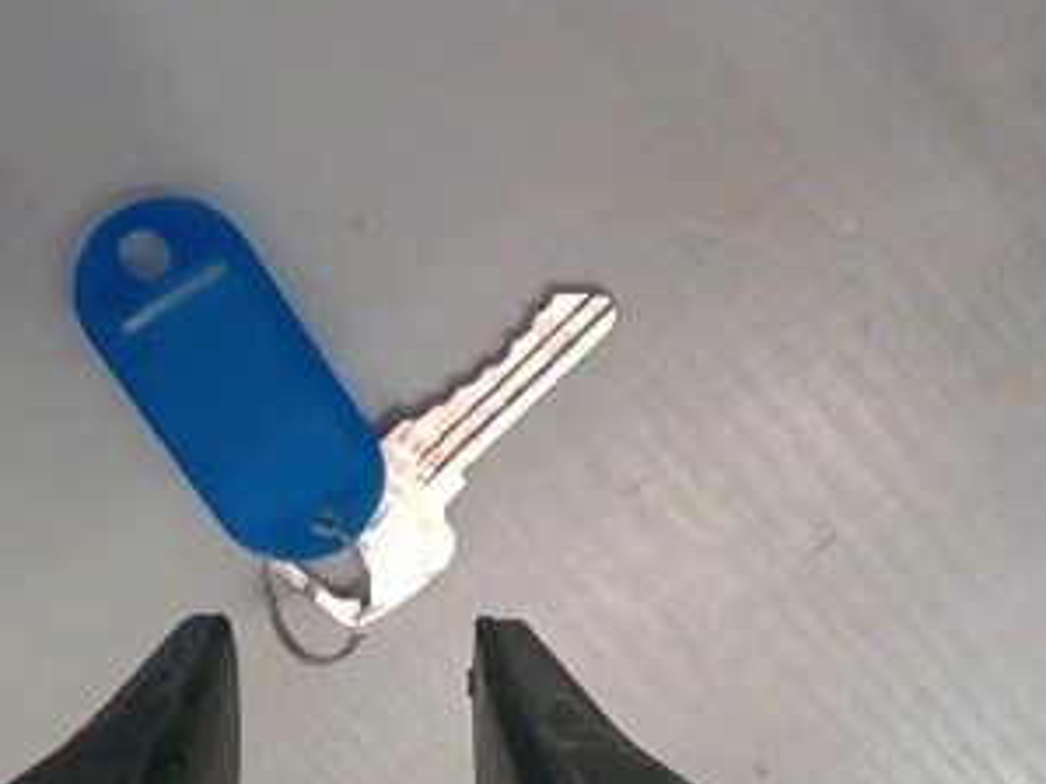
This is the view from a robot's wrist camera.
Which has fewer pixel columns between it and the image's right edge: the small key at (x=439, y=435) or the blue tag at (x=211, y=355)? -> the small key
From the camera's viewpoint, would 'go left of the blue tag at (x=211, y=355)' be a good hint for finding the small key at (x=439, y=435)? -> no
